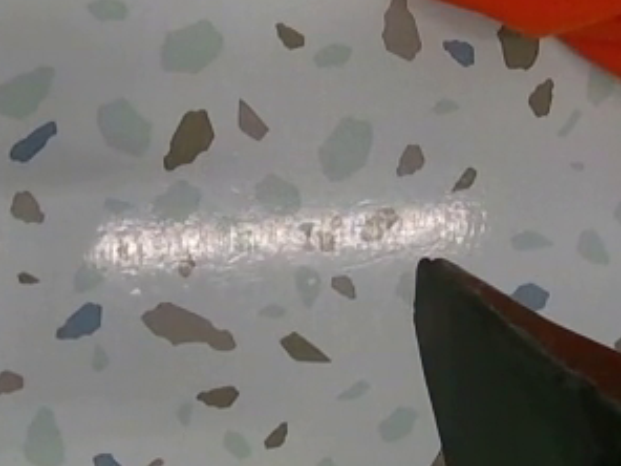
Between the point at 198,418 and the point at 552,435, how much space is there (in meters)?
0.188

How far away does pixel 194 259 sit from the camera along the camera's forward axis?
10.02 inches

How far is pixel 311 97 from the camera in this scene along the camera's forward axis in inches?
9.89

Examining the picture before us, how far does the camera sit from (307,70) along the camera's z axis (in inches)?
9.79

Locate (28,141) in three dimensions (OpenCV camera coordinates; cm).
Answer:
(-8.2, -2.6, 23.0)

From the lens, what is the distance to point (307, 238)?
26.3 centimetres

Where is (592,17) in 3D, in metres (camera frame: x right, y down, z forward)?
(0.080, -0.062, 0.237)

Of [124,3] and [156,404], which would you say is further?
[156,404]

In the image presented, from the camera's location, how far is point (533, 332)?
0.363 ft

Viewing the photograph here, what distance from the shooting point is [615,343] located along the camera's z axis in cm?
30.8

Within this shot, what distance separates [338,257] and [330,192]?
0.022 metres

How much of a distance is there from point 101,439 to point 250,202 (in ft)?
0.293

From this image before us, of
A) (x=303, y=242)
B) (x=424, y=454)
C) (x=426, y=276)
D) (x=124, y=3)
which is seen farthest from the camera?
(x=424, y=454)

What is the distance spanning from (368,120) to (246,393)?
9.6 cm

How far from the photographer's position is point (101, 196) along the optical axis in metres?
0.241

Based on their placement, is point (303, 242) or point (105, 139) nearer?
point (105, 139)

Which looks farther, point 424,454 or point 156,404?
point 424,454

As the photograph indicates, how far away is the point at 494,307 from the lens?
0.120 m

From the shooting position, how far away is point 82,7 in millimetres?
224

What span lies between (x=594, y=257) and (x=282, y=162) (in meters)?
0.117

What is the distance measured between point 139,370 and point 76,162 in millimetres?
69

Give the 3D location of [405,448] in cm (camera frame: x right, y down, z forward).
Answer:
(3.2, 7.3, 29.4)

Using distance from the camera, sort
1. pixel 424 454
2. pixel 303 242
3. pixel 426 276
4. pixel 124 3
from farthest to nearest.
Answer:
pixel 424 454 > pixel 303 242 > pixel 124 3 > pixel 426 276
